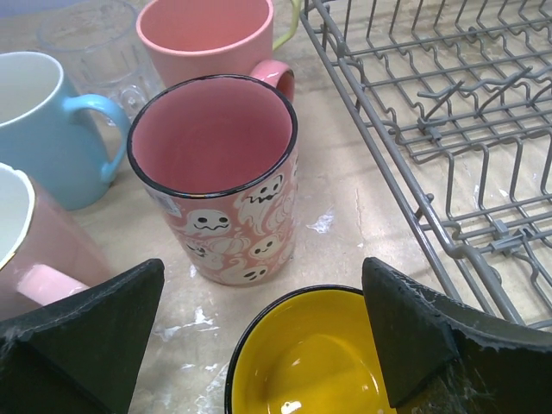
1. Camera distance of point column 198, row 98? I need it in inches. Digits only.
7.7
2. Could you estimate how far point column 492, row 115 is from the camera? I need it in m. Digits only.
0.329
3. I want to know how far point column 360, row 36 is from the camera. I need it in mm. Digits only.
410
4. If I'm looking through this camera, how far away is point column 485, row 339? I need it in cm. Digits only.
6.2
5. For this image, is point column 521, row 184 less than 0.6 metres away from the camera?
yes
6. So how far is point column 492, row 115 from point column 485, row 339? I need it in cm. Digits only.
33.9
